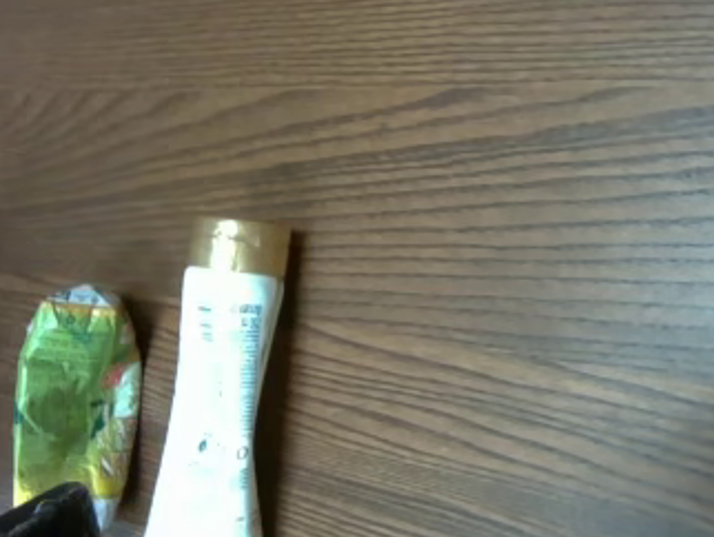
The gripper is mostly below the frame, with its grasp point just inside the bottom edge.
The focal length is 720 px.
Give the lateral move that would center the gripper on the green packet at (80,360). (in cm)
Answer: left by 19 centimetres
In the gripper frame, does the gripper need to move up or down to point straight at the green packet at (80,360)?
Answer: down
